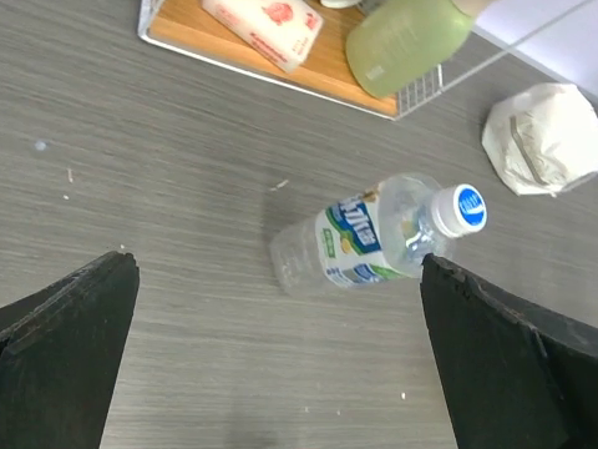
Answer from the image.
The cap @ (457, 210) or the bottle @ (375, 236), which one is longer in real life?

bottle

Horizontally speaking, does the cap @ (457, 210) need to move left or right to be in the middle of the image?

left

